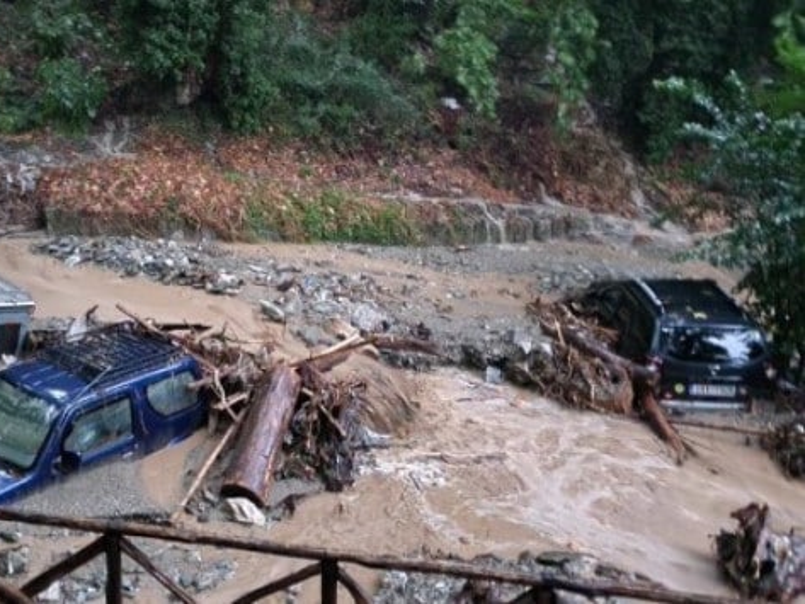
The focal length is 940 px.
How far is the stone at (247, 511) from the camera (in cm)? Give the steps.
Edge pixels: (226, 506), (265, 515)
Physical size: about 36.4 cm
Size in pixels = sqrt((265 - 226)^2 + (515 - 506)^2) = 40 px
Distance from the camera = focal length * physical size / size in pixels = 940 * 36.4 / 40 = 855.4 cm
